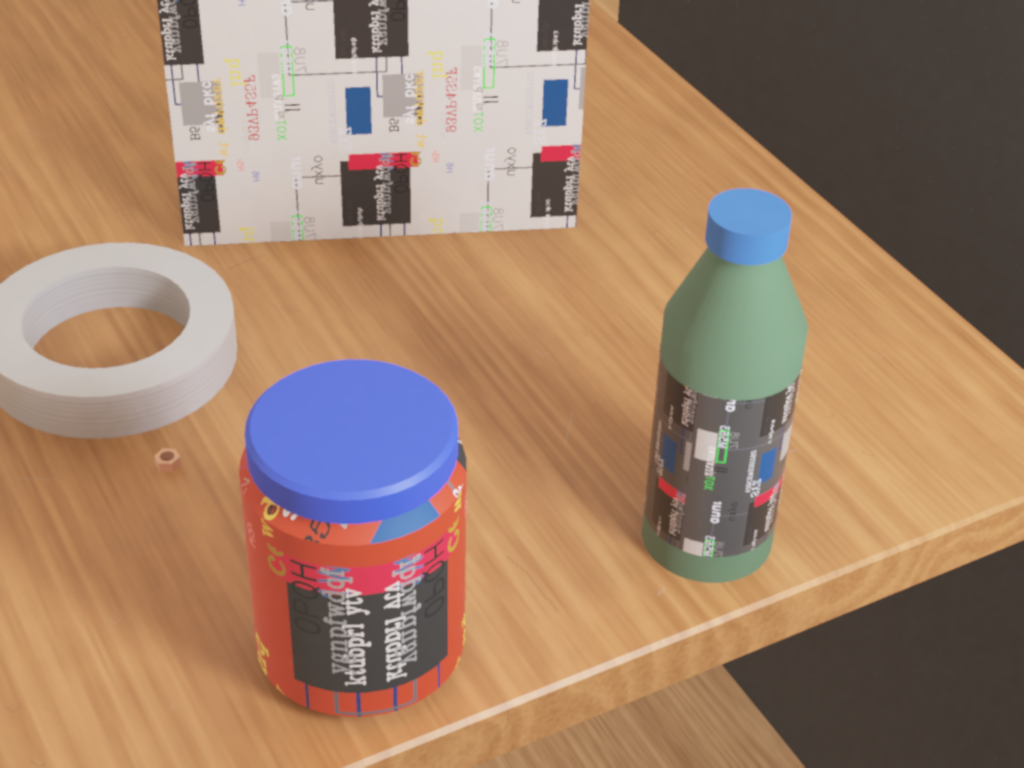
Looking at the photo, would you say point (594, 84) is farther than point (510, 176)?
Yes

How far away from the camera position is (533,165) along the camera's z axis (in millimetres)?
888

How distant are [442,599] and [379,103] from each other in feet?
0.994

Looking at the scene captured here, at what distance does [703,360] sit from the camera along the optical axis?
2.146ft

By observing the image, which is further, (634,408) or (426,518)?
(634,408)

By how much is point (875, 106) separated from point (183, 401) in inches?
22.93

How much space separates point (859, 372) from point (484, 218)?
0.678 ft

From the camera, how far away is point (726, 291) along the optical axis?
64.5cm

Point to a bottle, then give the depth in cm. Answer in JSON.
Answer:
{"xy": [725, 396], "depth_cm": 66.1}

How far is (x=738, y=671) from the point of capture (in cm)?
160.3

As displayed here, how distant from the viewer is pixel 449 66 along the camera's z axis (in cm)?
84.6

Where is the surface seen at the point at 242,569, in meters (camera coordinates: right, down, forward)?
(-0.110, 0.075, 0.723)

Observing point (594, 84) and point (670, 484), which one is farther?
point (594, 84)

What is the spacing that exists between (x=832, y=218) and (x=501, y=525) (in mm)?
289

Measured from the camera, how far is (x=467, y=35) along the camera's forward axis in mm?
837

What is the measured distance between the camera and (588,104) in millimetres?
1010

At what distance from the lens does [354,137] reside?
865mm

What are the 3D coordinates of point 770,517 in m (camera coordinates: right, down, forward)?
(0.104, 0.054, 0.715)

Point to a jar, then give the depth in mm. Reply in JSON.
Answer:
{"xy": [355, 536], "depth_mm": 602}
